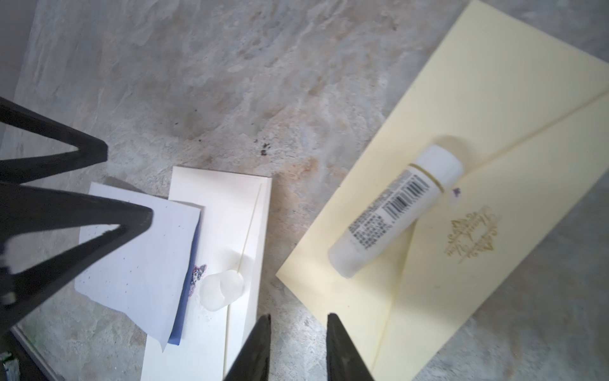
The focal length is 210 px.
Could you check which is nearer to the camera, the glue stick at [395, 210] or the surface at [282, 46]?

the glue stick at [395, 210]

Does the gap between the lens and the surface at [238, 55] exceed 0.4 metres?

no

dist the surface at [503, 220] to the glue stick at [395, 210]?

about 0.064 metres

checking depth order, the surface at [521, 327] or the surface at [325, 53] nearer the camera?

the surface at [521, 327]

